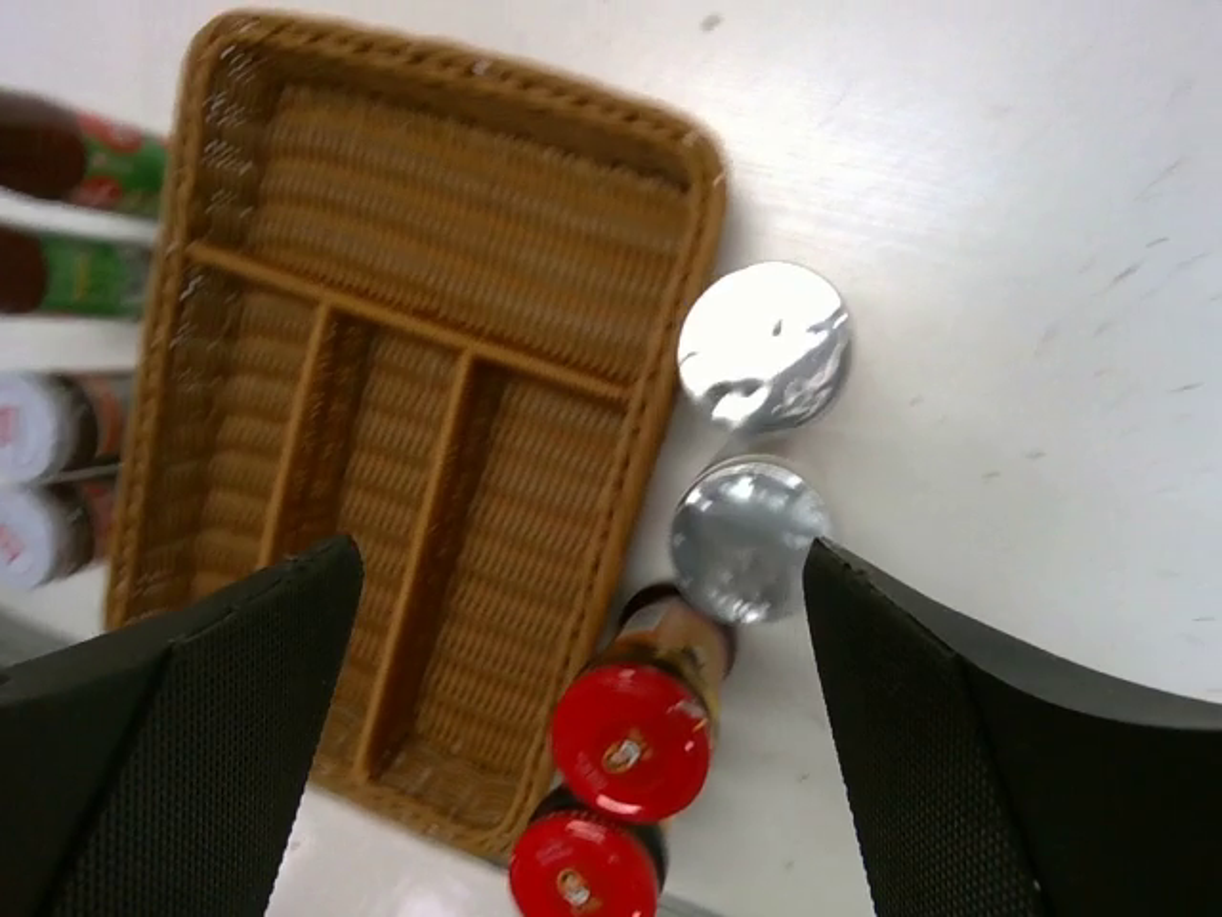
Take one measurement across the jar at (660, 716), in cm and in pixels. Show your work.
Real size ≈ 5.8 cm
Edge pixels: (589, 665), (710, 751)
Apparent size = sqrt((710 - 589)^2 + (751 - 665)^2) = 148 px
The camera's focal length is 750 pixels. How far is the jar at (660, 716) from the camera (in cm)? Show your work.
Depth = focal length * real size / apparent size = 750 * 5.8 / 148 = 29.4 cm
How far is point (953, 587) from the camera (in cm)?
38.5
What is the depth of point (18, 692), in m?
0.07
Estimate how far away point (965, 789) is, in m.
0.08
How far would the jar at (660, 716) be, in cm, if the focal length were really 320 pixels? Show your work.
Depth = focal length * real size / apparent size = 320 * 5.8 / 148 = 12.5 cm
